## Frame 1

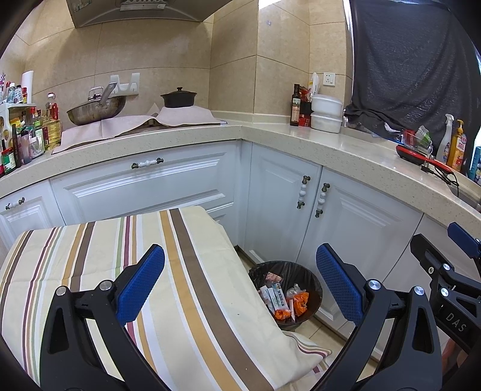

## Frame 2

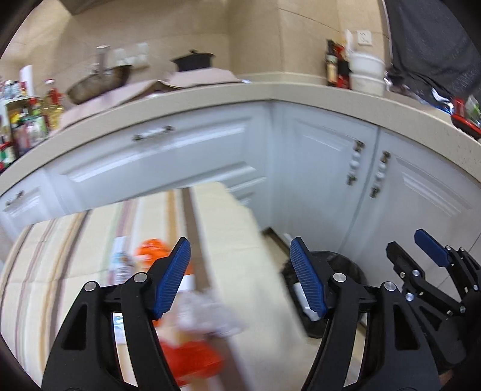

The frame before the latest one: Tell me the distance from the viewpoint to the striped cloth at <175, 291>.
29.6 cm
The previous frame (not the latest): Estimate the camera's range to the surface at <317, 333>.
65.2 cm
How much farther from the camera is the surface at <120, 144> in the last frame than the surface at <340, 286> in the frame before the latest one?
35.5 cm
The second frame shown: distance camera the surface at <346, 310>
5.3 cm
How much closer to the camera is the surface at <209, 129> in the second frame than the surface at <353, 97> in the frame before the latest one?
31.3 cm
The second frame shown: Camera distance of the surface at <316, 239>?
64.7 cm
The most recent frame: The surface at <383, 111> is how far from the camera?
26.5 cm
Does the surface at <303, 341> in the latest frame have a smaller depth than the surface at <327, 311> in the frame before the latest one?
yes
